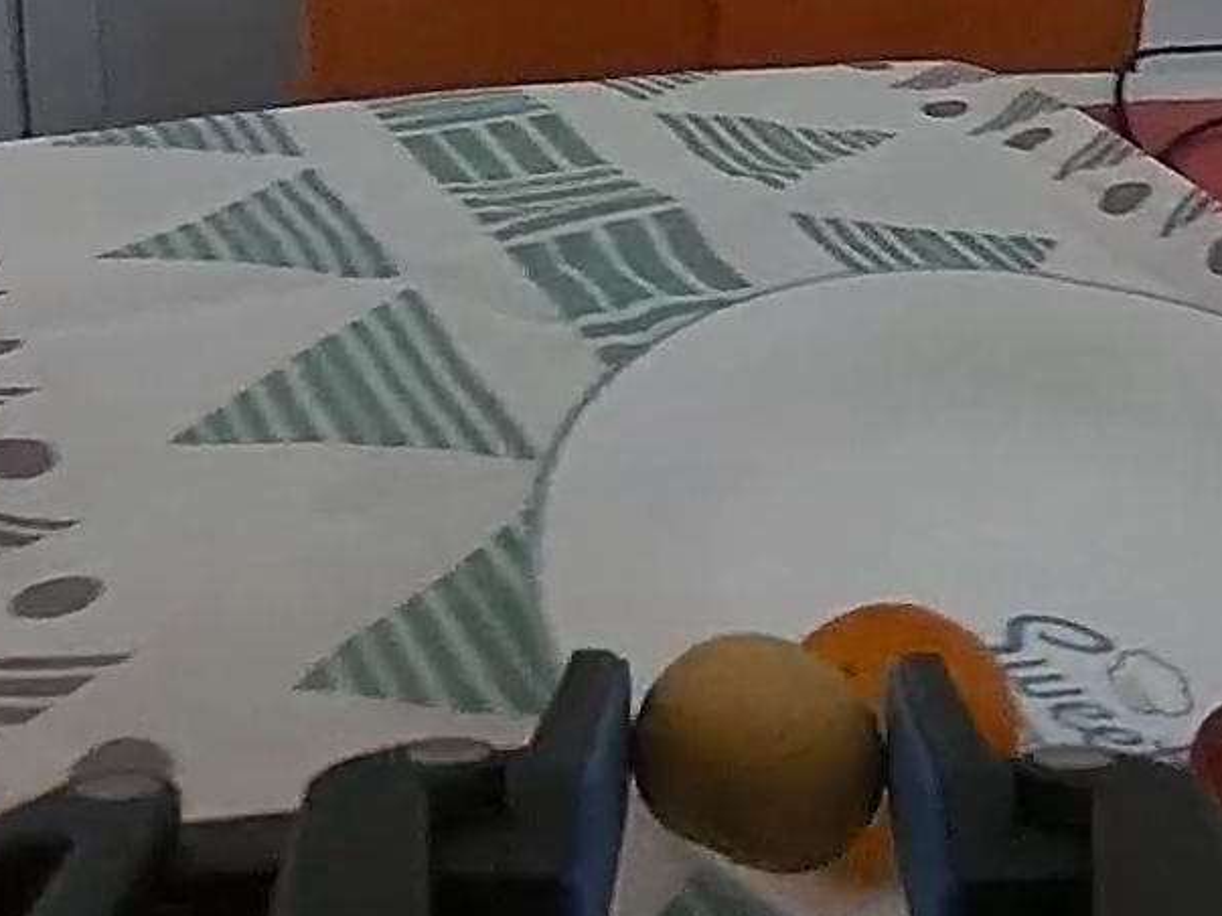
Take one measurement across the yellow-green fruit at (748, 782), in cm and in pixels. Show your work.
True span ≈ 2.1 cm
Edge pixels: (718, 853), (805, 652)
Span in the image = √((805 − 718)² + (853 − 652)²) = 219 px
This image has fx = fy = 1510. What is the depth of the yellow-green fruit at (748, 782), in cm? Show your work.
Distance from the camera = focal length × true span / span in the image = 1510 × 2.1 / 219 = 14.5 cm
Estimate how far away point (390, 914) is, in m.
0.079
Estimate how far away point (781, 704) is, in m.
0.136
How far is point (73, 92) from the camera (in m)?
1.530
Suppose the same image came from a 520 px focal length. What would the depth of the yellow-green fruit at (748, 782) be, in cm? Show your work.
Distance from the camera = focal length × true span / span in the image = 520 × 2.1 / 219 = 5.0 cm
